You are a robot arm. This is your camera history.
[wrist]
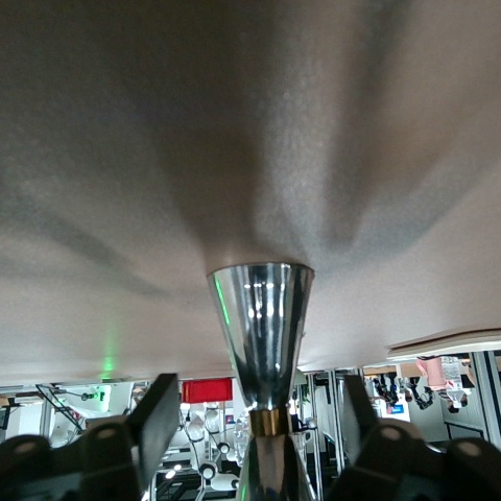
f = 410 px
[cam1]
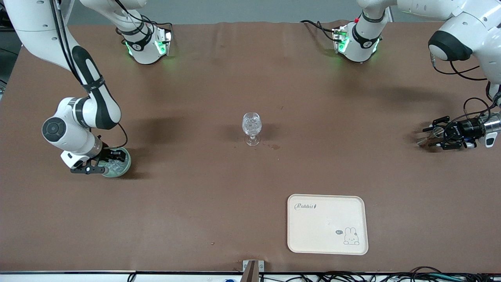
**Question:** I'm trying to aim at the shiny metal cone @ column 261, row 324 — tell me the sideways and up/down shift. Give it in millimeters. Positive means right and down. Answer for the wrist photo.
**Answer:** 2, -40

